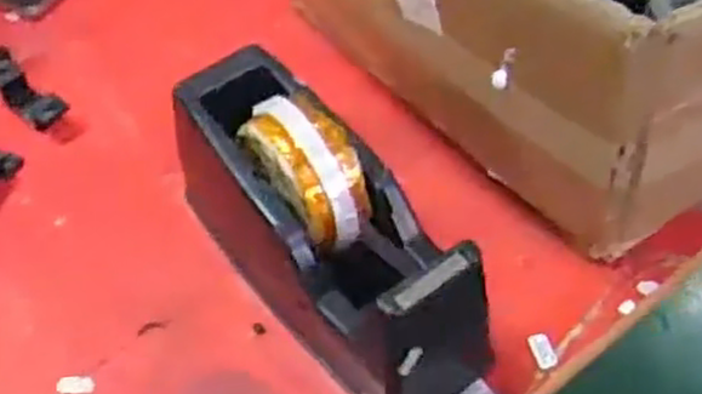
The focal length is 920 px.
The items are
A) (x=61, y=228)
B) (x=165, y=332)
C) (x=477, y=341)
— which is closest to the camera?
(x=477, y=341)

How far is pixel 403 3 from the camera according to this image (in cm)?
49.6

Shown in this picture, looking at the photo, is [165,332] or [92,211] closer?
[165,332]

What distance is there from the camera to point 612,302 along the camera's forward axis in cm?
49.5

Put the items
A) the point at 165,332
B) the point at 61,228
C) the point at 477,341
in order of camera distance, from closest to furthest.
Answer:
1. the point at 477,341
2. the point at 165,332
3. the point at 61,228

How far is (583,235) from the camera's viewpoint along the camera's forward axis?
501 millimetres

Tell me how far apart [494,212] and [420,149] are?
65 mm

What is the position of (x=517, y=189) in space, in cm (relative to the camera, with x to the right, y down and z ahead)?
(9.7, -0.4, 53.3)

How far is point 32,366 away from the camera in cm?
50.6

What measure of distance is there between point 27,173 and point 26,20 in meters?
0.142

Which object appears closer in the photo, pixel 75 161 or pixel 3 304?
pixel 3 304

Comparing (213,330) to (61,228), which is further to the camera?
(61,228)

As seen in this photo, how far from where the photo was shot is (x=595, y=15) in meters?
0.389

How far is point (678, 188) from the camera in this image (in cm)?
48.3

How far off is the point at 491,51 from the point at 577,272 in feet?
0.478

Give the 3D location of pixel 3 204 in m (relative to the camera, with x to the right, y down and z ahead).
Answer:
(-0.214, 0.005, 0.574)

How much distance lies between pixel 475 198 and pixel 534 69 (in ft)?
0.462

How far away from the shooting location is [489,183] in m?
0.555

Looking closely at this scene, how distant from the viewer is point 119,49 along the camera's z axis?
2.167 feet

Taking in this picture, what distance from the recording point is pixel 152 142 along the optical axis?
612mm

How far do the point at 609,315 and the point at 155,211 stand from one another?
0.920 feet

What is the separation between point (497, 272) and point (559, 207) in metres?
0.085

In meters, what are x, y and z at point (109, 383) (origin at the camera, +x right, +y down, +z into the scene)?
(-0.127, 0.098, 0.485)
